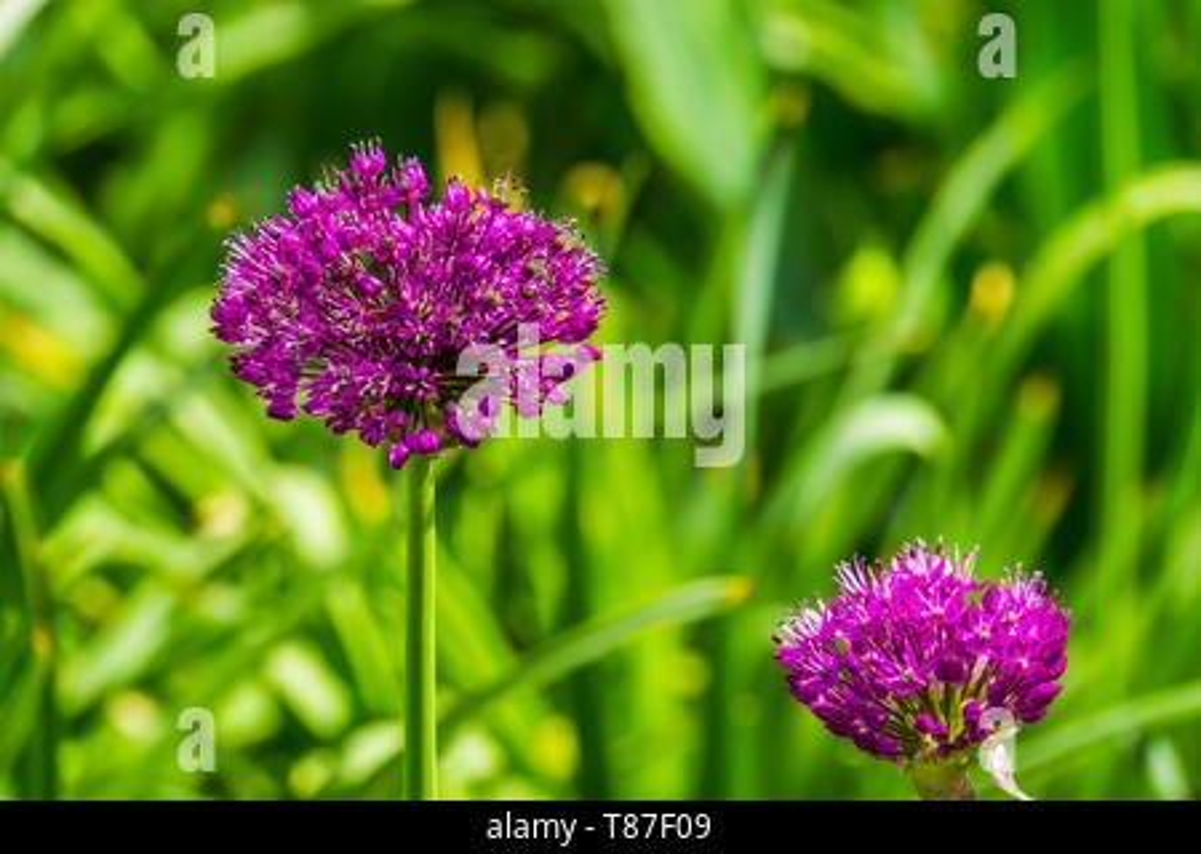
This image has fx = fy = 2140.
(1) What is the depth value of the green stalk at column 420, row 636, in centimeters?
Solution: 44.1 cm
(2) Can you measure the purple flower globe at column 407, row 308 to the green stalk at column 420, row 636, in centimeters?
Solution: 6.8 cm
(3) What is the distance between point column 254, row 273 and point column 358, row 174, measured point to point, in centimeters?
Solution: 3.1 cm
